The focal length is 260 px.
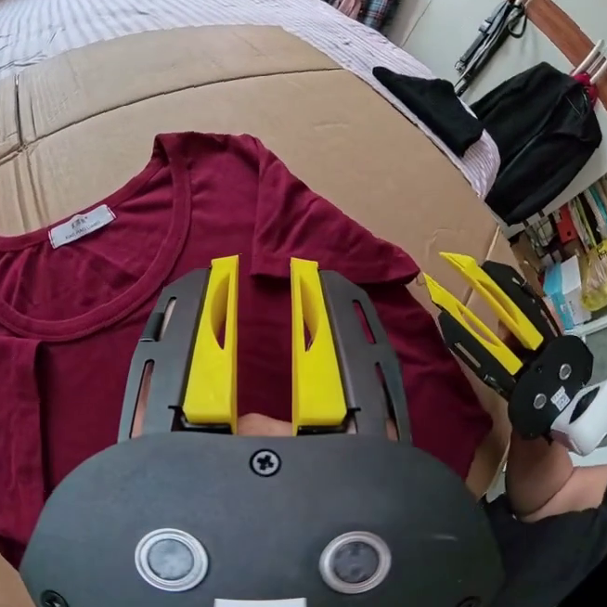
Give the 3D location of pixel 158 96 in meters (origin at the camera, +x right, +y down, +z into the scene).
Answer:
(-0.246, -0.361, 0.313)

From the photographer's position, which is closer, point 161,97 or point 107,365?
point 107,365

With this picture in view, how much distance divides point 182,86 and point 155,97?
0.212 ft

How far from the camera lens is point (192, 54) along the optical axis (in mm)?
374

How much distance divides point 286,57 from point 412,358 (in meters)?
0.77

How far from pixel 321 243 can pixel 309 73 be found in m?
0.53

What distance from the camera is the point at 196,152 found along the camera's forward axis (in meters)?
0.30

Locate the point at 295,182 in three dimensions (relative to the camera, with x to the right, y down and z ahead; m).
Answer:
(-0.007, -0.163, 0.329)

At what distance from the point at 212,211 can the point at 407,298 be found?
0.29 meters

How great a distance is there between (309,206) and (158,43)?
0.59 meters

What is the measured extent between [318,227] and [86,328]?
292 millimetres

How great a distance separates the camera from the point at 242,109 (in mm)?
375

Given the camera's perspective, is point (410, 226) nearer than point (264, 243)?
No

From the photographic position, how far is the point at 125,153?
267 millimetres

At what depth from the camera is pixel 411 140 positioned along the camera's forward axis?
0.56 m

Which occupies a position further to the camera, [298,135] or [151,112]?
[298,135]

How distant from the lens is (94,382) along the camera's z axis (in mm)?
195

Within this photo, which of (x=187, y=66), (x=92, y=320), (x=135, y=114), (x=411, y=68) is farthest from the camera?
(x=411, y=68)

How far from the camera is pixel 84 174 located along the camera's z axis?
0.776 feet

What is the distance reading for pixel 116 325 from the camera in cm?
21.6

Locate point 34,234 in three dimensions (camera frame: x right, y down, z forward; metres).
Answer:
(-0.311, -0.068, 0.190)

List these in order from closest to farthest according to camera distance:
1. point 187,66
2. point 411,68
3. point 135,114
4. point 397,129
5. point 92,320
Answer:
point 92,320 → point 135,114 → point 187,66 → point 397,129 → point 411,68

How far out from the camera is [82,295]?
208mm
